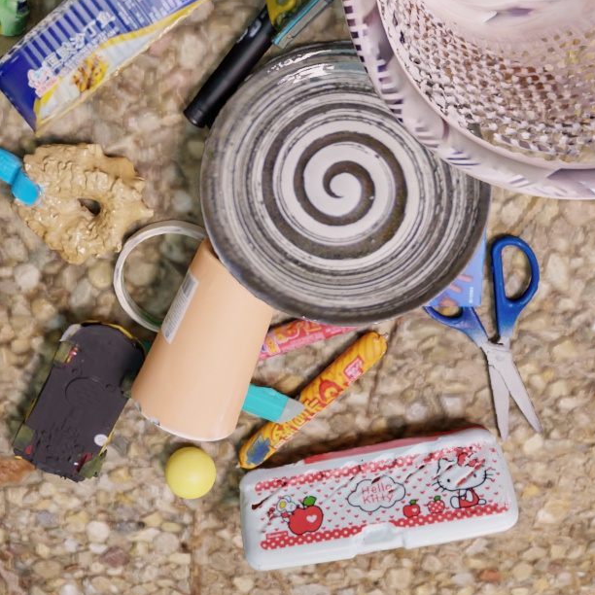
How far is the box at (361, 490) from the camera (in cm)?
67.1
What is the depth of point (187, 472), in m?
0.681
